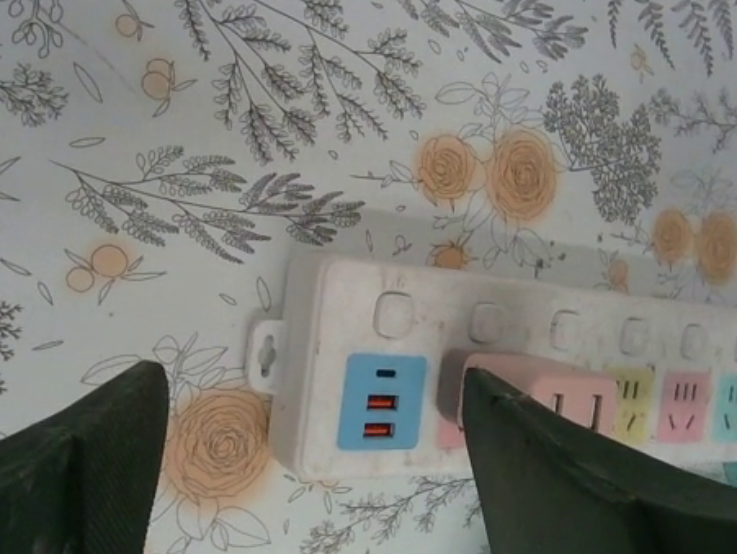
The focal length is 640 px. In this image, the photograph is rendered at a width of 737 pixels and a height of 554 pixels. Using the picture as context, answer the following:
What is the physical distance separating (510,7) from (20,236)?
0.715 feet

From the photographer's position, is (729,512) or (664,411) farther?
(664,411)

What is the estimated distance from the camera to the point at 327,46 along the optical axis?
0.24m

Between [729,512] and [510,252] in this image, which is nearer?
[729,512]

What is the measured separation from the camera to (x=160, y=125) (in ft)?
0.69

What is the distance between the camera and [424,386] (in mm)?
235

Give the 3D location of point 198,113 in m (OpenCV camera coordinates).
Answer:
(-0.058, -0.056, 0.216)

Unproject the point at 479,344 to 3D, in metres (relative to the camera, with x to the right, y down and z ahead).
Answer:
(0.042, 0.026, 0.247)

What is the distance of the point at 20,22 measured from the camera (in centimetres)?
18.7

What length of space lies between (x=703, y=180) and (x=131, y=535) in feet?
1.12

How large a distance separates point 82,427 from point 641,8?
32.5 cm

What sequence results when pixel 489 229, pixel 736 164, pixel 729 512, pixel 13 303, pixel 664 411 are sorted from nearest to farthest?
pixel 729 512 → pixel 13 303 → pixel 489 229 → pixel 664 411 → pixel 736 164

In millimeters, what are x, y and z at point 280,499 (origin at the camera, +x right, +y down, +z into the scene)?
(-34, 86, 242)

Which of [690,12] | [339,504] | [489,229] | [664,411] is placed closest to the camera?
[339,504]

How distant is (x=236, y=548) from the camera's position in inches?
9.20

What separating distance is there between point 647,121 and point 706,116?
0.152 feet

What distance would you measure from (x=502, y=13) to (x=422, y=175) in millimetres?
80

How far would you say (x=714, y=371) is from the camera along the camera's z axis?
323 millimetres

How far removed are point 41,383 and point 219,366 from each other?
60mm

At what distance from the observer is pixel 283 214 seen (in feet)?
0.77

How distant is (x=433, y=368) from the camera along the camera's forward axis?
0.778ft

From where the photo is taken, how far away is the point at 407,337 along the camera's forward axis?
0.23m

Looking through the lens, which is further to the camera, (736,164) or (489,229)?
(736,164)
